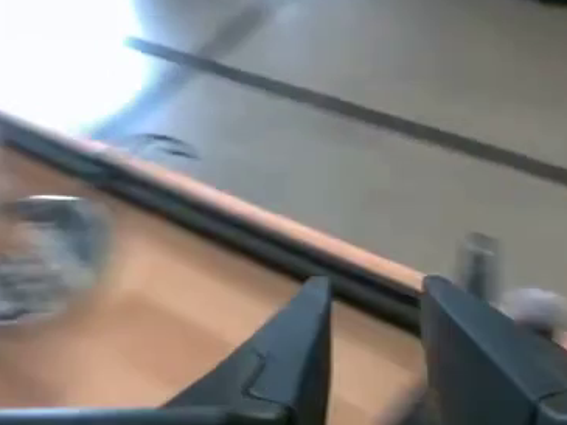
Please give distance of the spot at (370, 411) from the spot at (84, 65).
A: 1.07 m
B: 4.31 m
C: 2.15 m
C: 2.15 m
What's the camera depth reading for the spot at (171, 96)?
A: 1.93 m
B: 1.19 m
A: 1.93 m
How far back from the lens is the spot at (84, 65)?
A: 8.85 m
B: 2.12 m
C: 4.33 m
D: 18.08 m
B: 2.12 m
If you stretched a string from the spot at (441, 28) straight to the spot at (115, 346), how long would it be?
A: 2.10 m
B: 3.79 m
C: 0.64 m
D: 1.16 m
A: 2.10 m
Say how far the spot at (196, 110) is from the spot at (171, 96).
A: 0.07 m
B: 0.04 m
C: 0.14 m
C: 0.14 m
